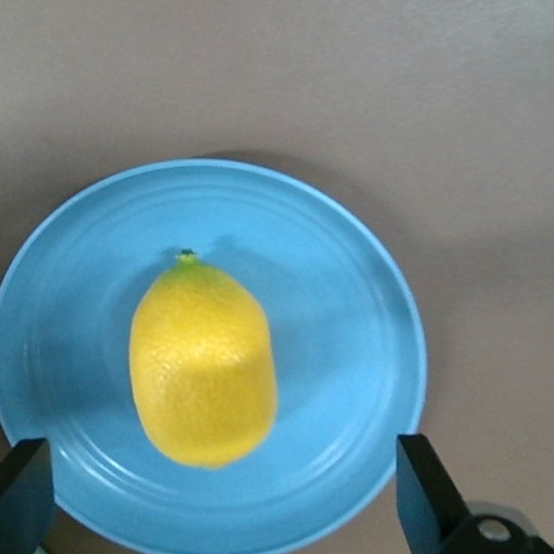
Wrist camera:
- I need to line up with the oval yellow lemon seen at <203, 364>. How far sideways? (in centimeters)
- 1.1 centimeters left
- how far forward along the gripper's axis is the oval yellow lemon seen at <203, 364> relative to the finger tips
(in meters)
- 0.059 meters
